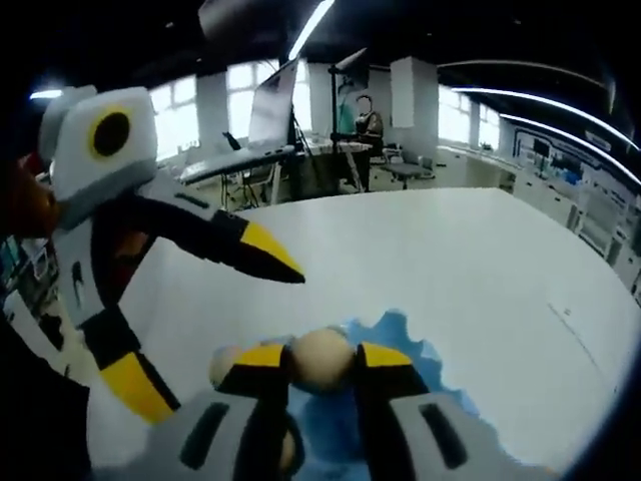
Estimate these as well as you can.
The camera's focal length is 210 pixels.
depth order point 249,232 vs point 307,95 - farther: Point 307,95.
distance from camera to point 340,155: 1889 mm.
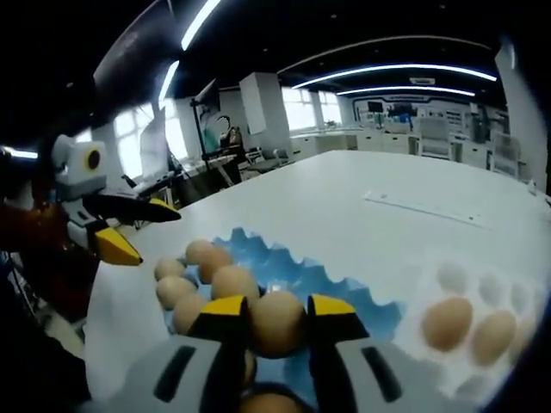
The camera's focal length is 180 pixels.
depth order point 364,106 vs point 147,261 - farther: Point 364,106.
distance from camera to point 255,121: 3980 mm.
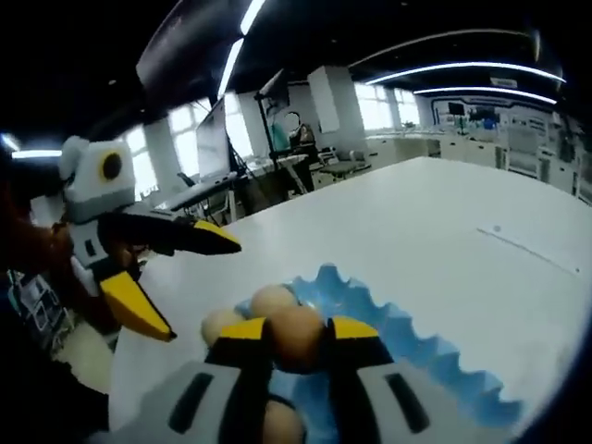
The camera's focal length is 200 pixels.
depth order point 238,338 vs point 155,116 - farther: Point 155,116.
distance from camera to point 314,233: 340 mm.
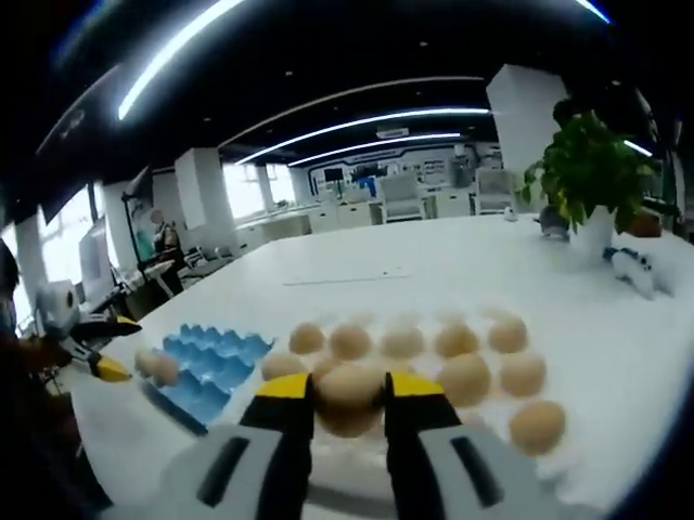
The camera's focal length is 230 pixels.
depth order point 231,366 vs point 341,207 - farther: Point 341,207.
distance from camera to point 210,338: 296 mm.
